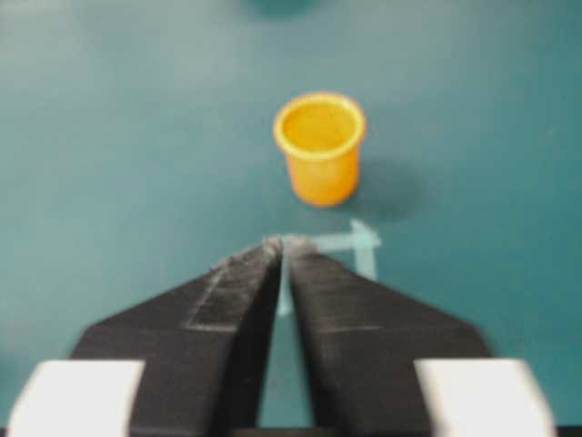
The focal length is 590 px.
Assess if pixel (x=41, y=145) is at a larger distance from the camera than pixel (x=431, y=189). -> yes
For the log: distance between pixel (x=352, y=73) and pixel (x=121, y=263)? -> about 0.253 m
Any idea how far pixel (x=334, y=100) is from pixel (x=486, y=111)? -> about 0.137 m
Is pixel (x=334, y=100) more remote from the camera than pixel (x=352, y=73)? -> no
